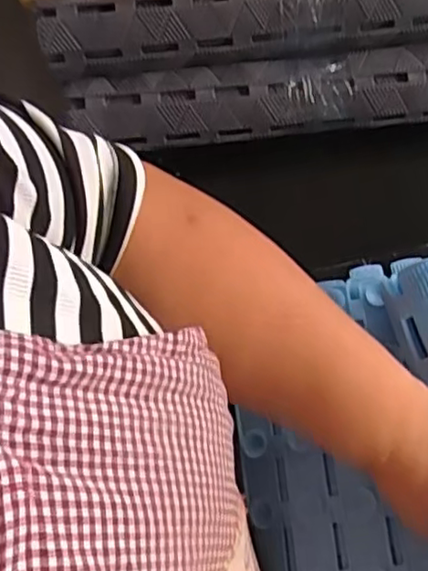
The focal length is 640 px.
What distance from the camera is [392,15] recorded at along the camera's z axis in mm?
488

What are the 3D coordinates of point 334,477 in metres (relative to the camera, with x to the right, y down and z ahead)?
(0.083, 0.129, 0.443)

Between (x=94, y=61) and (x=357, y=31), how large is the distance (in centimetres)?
21.2

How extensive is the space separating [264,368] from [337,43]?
301 millimetres

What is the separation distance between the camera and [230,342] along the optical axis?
347 mm

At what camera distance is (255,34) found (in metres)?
0.50

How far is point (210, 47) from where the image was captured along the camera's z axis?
1.656 feet

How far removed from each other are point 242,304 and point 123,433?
134 mm

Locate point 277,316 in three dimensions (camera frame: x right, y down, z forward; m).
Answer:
(0.035, 0.016, 0.344)

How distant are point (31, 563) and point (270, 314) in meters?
0.19

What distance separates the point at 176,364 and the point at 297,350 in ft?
0.35

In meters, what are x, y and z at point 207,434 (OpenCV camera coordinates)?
(-0.002, 0.057, 0.258)

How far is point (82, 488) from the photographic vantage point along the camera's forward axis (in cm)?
20.5

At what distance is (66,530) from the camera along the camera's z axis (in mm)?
196

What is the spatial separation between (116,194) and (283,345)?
0.386 ft

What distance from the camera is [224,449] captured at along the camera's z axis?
267 mm

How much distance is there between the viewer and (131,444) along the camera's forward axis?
0.734ft

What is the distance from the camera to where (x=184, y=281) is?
34.0 centimetres
